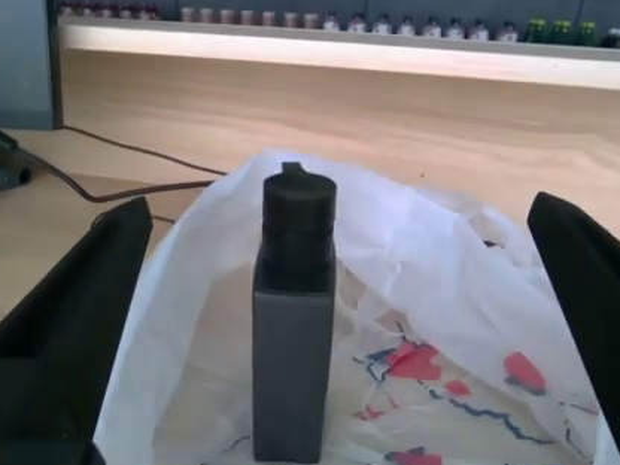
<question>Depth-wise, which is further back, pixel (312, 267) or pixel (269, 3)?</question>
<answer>pixel (269, 3)</answer>
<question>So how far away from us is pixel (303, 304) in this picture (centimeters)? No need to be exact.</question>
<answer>21 centimeters</answer>
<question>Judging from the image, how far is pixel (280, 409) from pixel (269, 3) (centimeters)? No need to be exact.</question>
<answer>180 centimeters</answer>
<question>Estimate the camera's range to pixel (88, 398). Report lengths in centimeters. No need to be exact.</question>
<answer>9 centimeters</answer>
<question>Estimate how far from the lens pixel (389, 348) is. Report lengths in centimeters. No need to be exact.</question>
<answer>34 centimeters</answer>
